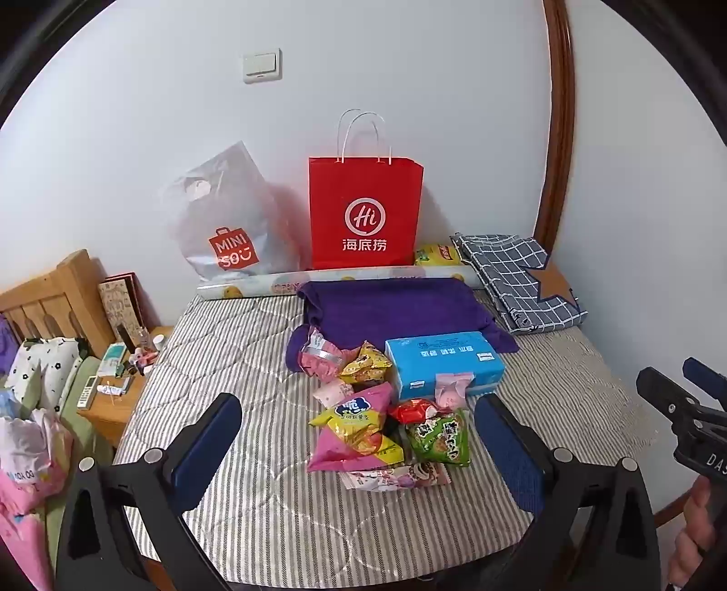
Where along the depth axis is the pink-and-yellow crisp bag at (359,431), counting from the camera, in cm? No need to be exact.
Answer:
27 cm.
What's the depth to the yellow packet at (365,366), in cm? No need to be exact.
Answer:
33 cm.
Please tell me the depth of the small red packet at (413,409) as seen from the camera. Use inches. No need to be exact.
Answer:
12 in.
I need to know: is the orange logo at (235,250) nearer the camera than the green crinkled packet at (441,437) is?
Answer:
No.
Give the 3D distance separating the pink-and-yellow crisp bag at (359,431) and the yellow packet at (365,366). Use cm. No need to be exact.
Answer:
9 cm.
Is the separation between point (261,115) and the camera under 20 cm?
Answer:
No.
